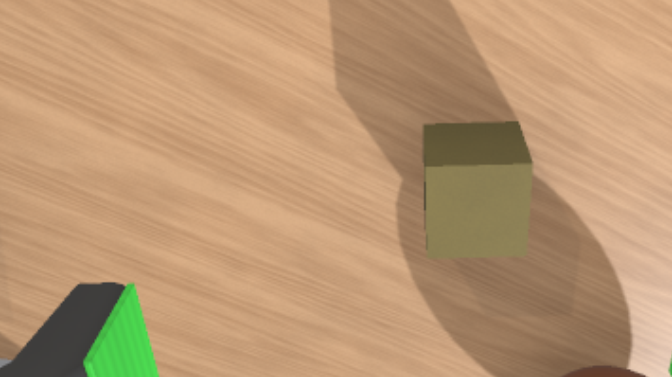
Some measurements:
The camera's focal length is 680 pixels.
Q: Determine the additional camera distance of the spot at (x=532, y=286) over the spot at (x=614, y=57).
A: The difference in camera distance, the spot at (x=532, y=286) minus the spot at (x=614, y=57), is 4.1 centimeters.
Q: Determine the additional camera distance of the spot at (x=295, y=152) over the block near (x=475, y=190).
A: The difference in camera distance, the spot at (x=295, y=152) minus the block near (x=475, y=190), is 2.7 centimeters.
Q: Determine the additional camera distance of the spot at (x=10, y=237) over the spot at (x=254, y=59).
A: The difference in camera distance, the spot at (x=10, y=237) minus the spot at (x=254, y=59), is 3.7 centimeters.
Q: What depth would a depth sensor at the camera report for the spot at (x=529, y=29)?
A: Along the camera's viewing axis, the spot at (x=529, y=29) is 16.9 centimeters out.
